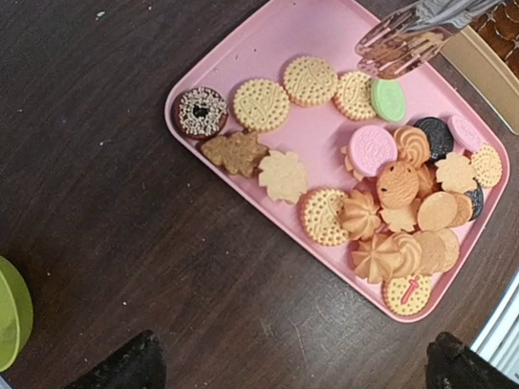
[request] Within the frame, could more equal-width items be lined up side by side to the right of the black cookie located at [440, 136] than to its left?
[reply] No
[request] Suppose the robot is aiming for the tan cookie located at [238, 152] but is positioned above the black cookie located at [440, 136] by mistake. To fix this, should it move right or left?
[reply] Left
